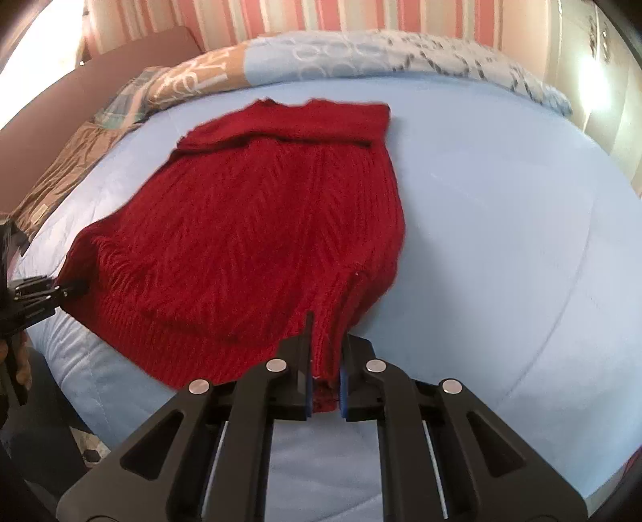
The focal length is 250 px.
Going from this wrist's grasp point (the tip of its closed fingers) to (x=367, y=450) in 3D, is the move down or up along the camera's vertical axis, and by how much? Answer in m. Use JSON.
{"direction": "down", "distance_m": 0.096}

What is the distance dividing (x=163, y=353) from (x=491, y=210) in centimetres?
36.7

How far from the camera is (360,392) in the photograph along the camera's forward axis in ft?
0.227

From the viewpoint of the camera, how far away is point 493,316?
0.167 metres

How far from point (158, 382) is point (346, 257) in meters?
0.203

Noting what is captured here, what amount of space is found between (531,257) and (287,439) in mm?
285

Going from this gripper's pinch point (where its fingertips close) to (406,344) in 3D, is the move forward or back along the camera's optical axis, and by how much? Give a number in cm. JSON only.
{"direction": "forward", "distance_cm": 3.8}

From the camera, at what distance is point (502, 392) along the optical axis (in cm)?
12.8

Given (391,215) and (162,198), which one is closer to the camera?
(391,215)

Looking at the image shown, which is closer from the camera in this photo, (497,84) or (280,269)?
(280,269)

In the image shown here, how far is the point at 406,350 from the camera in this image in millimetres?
164

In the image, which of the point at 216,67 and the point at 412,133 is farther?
the point at 216,67

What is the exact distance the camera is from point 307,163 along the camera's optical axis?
30.6 cm

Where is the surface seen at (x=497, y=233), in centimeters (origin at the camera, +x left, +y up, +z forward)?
(-19.0, 2.5, 21.8)

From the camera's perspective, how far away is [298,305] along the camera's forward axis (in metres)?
0.186

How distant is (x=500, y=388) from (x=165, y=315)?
0.281m

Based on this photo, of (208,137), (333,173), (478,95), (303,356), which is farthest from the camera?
(478,95)

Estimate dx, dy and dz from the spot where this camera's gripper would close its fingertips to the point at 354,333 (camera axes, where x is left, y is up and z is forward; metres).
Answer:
(-0.024, -0.021, 0.049)

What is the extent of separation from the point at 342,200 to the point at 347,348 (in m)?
0.190

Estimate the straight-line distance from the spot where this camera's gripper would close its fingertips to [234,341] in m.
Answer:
0.084

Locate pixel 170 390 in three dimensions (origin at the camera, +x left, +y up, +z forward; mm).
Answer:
(129, -115, 160)

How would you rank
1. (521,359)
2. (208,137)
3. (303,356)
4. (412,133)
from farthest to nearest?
(208,137) → (412,133) → (521,359) → (303,356)

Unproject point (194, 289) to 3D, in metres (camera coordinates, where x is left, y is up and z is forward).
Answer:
(0.114, -0.029, 0.200)

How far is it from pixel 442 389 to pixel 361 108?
0.448 metres

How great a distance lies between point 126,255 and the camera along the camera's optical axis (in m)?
0.234

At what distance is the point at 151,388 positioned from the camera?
0.529 ft

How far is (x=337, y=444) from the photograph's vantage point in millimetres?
135
